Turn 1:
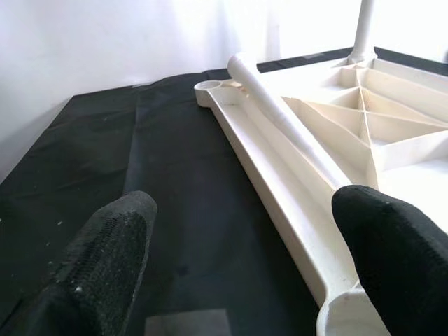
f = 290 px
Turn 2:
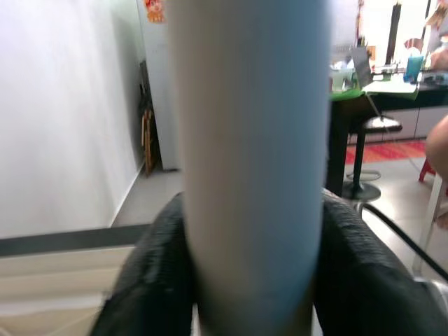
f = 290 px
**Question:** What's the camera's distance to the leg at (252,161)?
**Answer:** It's roughly 0.053 metres from the lens.

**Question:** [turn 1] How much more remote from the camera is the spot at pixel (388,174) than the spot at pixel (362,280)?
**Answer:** By about 0.182 metres.

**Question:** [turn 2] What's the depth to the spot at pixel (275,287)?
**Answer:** 0.060 metres from the camera.

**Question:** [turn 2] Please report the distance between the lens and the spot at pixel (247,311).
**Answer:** Approximately 0.062 metres.

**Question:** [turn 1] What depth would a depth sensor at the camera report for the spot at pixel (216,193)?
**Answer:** About 0.281 metres.

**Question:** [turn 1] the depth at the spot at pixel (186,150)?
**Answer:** Estimated at 0.360 metres.

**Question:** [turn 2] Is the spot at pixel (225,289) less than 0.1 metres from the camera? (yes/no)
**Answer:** Yes

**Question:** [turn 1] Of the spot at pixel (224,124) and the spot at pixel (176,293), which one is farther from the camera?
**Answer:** Probably the spot at pixel (224,124).

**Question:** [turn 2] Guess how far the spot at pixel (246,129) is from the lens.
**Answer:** The depth is 0.052 metres.

